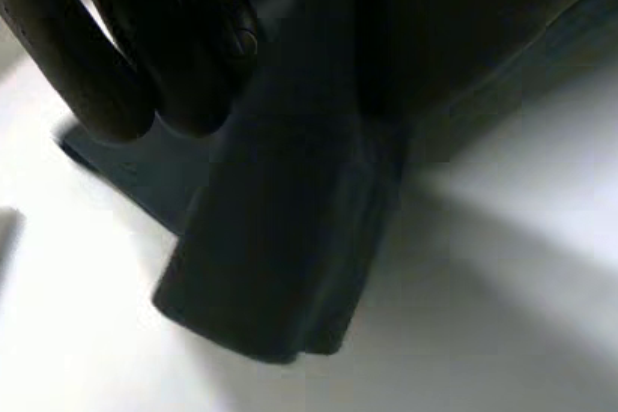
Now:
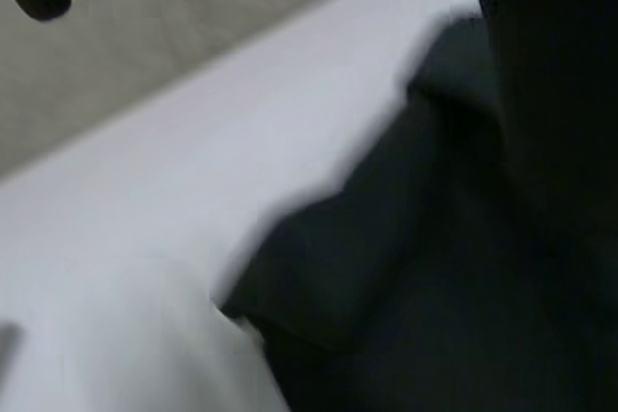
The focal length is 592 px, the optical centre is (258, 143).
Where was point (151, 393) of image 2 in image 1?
[180, 240]
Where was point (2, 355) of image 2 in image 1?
[0, 243]
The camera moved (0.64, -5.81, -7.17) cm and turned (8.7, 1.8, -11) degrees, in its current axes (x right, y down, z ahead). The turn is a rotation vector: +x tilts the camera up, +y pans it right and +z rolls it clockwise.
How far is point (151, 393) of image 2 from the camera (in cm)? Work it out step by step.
Same point in image 1: (180, 240)
Lens distortion: small
Without the rotation = (180, 240) rotated by (-8.7, -1.8, 11) degrees = (131, 316)
Disparity in y = 316 - 393 = -77 px
Pixels from centre = 316 - 143 = 173 px
Depth = (focal length * move down - pixels from centre * move ahead) / disparity = (592 * (-5.81) - 173 * (-7.17)) / (-77) = (-3439.52 - (-1240.41)) / (-77) = -2199.11 / (-77) = 28.6 cm
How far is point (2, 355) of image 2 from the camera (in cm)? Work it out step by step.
Same point in image 1: (0, 243)
Lens distortion: small
Without the rotation = (0, 243) rotated by (-8.7, -1.8, 11) degrees = (-55, 284)
Disparity in y = 284 - 355 = -71 px
Pixels from centre = 284 - 143 = 141 px
Depth = (focal length * move down - pixels from centre * move ahead) / disparity = (592 * (-5.81) - 141 * (-7.17)) / (-71) = (-3439.52 - (-1010.97)) / (-71) = -2428.55 / (-71) = 34.2 cm
